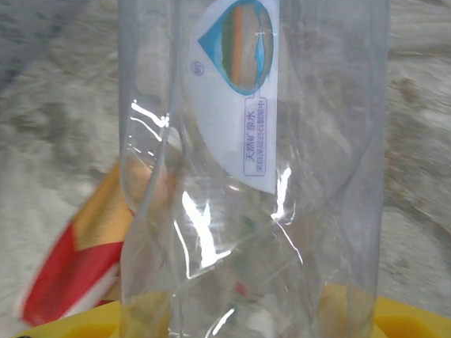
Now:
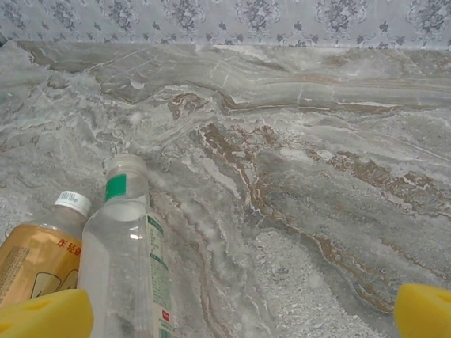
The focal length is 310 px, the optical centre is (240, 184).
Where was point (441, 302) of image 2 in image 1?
on the gripper
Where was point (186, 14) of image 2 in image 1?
out of view
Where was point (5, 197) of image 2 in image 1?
[113, 124]
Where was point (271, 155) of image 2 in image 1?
[408, 117]
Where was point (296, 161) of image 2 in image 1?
[442, 130]
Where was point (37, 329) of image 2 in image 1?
on the gripper
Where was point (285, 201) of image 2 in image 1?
[418, 178]
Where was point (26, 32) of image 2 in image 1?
out of view
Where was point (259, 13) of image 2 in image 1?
out of view
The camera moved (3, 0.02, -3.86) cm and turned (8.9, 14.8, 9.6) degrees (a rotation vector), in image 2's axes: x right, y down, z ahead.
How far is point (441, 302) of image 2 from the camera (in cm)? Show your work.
In image 1: it moves with the camera, so can't triangulate
Depth: about 7.6 cm
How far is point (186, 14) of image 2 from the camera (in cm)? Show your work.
In image 1: out of view, so can't triangulate
Depth: about 47.1 cm
